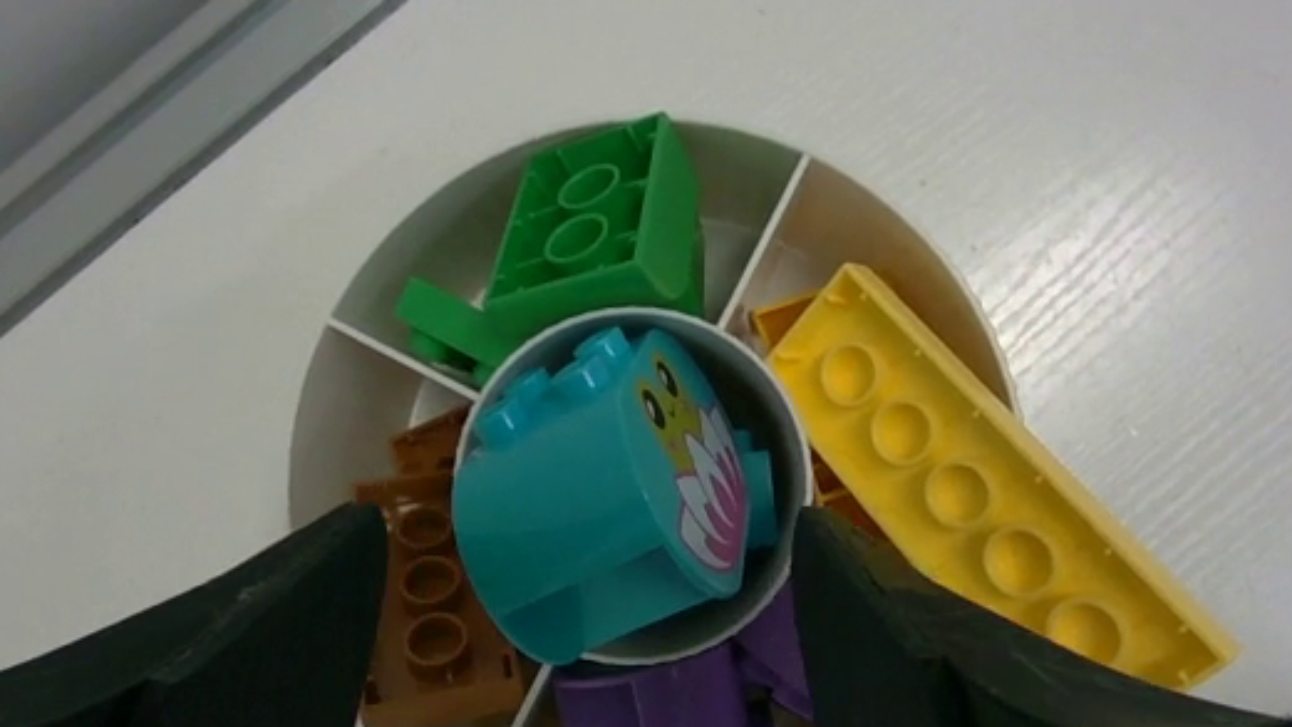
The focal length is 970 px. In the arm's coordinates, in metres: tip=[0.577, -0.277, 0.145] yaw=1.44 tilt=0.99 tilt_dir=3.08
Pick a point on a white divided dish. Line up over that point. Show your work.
White divided dish: at (789, 219)
Spot straight below the gripper: (583, 526)
Offset right in the image ≈ 0.035 m
Offset up in the image ≈ 0.061 m
Image right, in the arm's axes = (cos(yaw), sin(yaw)) = (cos(1.44), sin(1.44)) = (0.130, 0.991)
Image up, in the arm's axes = (-sin(yaw), cos(yaw)) = (-0.991, 0.130)
Move = offset right × image right + offset up × image up = 0.035 × (0.130, 0.991) + 0.061 × (-0.991, 0.130) = (-0.056, 0.043) m
Target = tip + move = (0.577, -0.277) + (-0.056, 0.043) = (0.521, -0.234) m
Length of the move = √((-0.056)² + 0.043²) = 0.071 m
Already lined up (within 0.02 m)? 0.071 ≥ 0.02, so no
